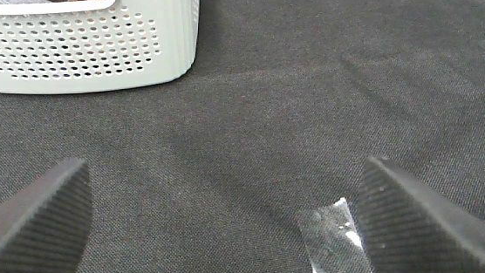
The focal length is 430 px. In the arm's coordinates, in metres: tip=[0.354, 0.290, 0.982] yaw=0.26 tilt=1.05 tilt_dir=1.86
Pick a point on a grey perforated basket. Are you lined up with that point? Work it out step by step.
Grey perforated basket: at (79, 52)
Where the gripper would land if it went straight down: below the picture
Gap right in the picture ≈ -0.141 m
Gap up in the picture ≈ 0.226 m
Picture right, in the arm's axes = (cos(yaw), sin(yaw)) = (cos(0.26), sin(0.26)) = (0.966, 0.257)
Picture up, in the arm's axes = (-sin(yaw), cos(yaw)) = (-0.257, 0.966)
Move = gap right · picture right + gap up · picture up = -0.141 · (0.966, 0.257) + 0.226 · (-0.257, 0.966) = (-0.194, 0.182) m
New position = tip + move = (0.354, 0.290) + (-0.194, 0.182) = (0.160, 0.472) m
Distance to move = √((-0.194)² + 0.182²) = 0.266 m
Lined up (within 0.02 m)? 0.266 ≥ 0.02, so no
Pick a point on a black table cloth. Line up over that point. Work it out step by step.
Black table cloth: at (340, 60)
Where the gripper would land if it went straight down: below the picture
Gap right in the picture ≈ 0.127 m
Gap up in the picture ≈ 0.270 m
Picture right, in the arm's axes = (cos(yaw), sin(yaw)) = (cos(0.26), sin(0.26)) = (0.966, 0.257)
Picture up, in the arm's axes = (-sin(yaw), cos(yaw)) = (-0.257, 0.966)
Move = gap right · picture right + gap up · picture up = 0.127 · (0.966, 0.257) + 0.270 · (-0.257, 0.966) = (0.053, 0.293) m
New position = tip + move = (0.354, 0.290) + (0.053, 0.293) = (0.407, 0.583) m
Distance to move = √(0.053² + 0.293²) = 0.298 m
Lined up before the move (within 0.02 m)? 0.298 ≥ 0.02, so no
